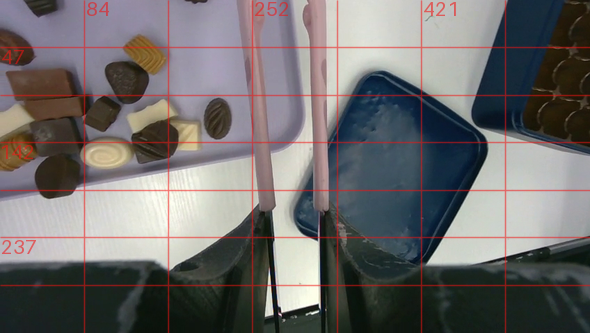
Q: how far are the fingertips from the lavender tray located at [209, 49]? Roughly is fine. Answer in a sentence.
The Euclidean distance from the gripper fingertips to the lavender tray located at [209, 49] is 18 centimeters.
